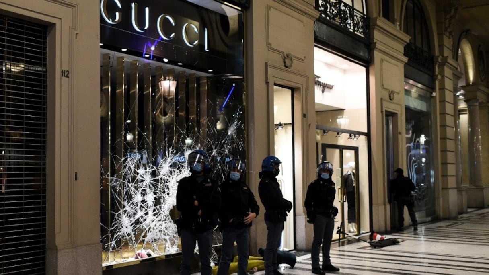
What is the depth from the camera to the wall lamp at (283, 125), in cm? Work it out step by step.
Opposite edges: (275, 130), (291, 122)
True span across the view ≈ 33.7 cm
Apparent span = √((291 - 275)² + (130 - 122)²) = 18 px
Focal length ≈ 540 px
Distance = focal length × true span / apparent span = 540 × 33.7 / 18 = 1011.0 cm
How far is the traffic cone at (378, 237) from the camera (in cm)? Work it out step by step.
Opposite edges: (369, 235), (385, 238)
True span across the view ≈ 32.8 cm
Apparent span = √((385 - 369)² + (238 - 235)²) = 16 px
Distance = focal length × true span / apparent span = 540 × 32.8 / 16 = 1107.0 cm
